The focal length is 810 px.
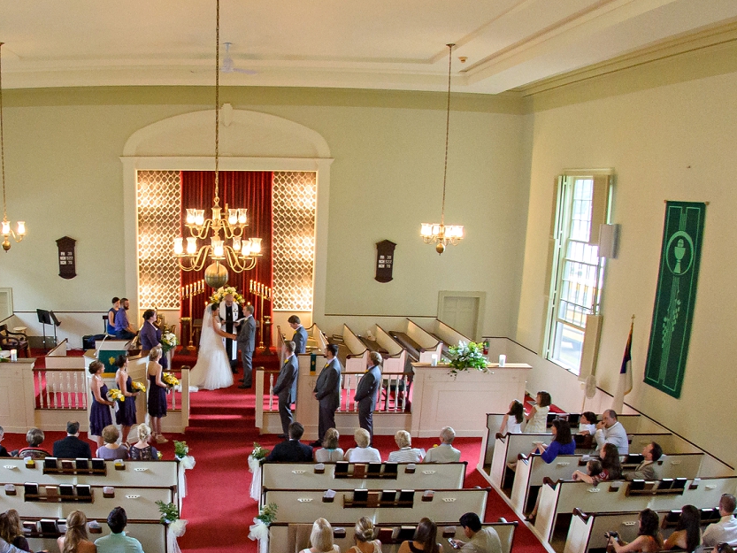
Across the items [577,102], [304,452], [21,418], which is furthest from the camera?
[577,102]

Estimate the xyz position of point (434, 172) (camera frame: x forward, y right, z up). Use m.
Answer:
(14.91, 1.07, 1.78)

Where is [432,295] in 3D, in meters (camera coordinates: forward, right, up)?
(15.17, 1.08, -0.40)

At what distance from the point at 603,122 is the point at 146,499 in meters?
8.63

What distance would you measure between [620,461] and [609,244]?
4.09 m

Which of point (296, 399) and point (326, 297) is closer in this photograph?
point (296, 399)

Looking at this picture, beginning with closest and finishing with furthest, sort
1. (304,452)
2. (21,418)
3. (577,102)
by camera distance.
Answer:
(304,452) → (21,418) → (577,102)

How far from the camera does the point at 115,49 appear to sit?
35.1ft

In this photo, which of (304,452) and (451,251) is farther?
(451,251)

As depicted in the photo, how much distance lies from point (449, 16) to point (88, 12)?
3.74 metres

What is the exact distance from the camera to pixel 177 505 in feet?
24.1

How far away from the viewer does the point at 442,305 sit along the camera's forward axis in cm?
1525

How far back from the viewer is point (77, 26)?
29.7ft

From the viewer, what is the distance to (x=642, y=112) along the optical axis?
11.5 m

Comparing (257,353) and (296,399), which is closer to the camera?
(296,399)

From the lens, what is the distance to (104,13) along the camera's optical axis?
841 centimetres

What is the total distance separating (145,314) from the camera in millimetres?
11624

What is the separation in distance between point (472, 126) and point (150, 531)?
10349 millimetres

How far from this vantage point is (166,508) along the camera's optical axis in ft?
21.7

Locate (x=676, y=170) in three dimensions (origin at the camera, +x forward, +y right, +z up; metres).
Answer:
(10.63, 3.56, 1.20)

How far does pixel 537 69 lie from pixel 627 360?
3.92 m

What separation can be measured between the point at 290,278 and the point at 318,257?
2.17 feet

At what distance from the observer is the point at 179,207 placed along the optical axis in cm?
1447
